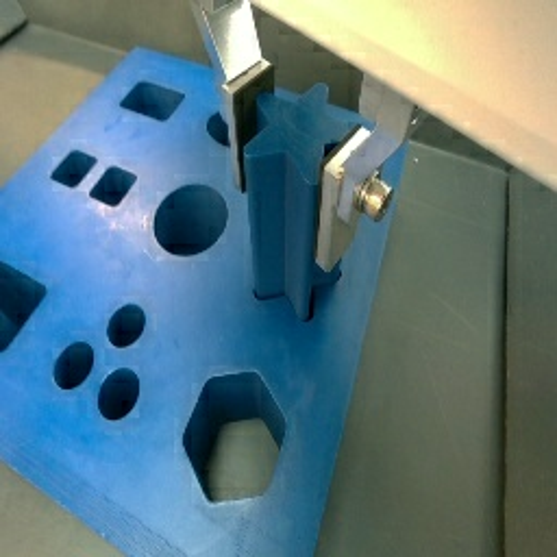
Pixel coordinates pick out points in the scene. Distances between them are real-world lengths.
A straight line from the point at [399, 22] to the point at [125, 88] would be 24 cm long.
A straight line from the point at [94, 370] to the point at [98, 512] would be 5 cm long.
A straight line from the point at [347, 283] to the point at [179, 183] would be 11 cm long.
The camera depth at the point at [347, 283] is 18 cm.
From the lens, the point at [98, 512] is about 13 cm away.
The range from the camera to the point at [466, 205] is 27 cm.
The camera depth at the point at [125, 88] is 26 cm.
